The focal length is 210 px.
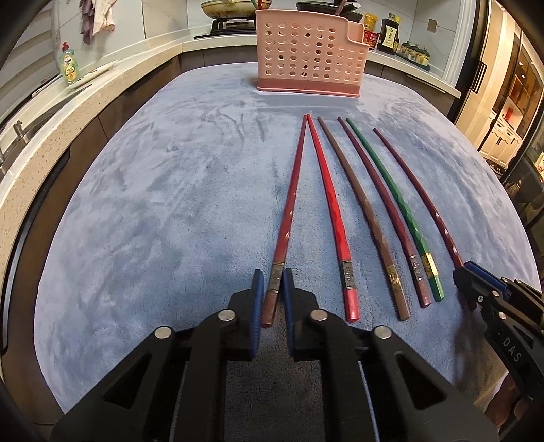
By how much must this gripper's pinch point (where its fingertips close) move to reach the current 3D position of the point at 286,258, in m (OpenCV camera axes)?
(0.009, -0.010, 0.003)

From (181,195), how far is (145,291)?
83mm

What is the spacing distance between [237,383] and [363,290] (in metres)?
0.10

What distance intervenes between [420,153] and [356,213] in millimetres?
164

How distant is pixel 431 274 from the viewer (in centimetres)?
12.1

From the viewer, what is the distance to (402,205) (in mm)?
160

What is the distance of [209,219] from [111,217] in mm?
98

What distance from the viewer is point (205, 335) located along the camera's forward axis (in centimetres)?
6.6

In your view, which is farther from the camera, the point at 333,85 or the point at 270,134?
the point at 333,85

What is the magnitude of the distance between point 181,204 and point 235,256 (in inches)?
2.54

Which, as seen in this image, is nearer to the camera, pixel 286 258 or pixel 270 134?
pixel 286 258

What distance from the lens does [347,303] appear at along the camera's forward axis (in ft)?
0.37

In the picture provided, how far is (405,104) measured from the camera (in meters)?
0.33

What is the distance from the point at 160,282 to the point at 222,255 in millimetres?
47

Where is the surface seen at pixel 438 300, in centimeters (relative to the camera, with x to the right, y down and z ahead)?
(12.3, 5.9, 11.0)

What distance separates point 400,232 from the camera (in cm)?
14.3

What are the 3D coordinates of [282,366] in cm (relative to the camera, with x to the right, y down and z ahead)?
(0.5, 8.1, 9.5)

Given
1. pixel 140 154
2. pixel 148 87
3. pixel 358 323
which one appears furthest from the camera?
pixel 148 87

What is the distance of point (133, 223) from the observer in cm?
14.4

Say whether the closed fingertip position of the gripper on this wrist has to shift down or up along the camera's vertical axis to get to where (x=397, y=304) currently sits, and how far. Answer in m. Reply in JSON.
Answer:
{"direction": "down", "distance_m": 0.020}

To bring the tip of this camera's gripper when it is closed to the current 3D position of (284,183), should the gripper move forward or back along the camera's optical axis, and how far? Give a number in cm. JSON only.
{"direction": "forward", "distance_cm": 4.1}

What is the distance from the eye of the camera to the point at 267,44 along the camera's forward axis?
0.23 meters

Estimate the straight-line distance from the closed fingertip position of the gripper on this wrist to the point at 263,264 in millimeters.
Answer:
9

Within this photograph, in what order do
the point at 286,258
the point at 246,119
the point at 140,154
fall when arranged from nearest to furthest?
the point at 286,258, the point at 140,154, the point at 246,119

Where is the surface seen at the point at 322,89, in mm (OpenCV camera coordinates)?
(85, -220, 295)

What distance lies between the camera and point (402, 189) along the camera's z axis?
0.573 feet
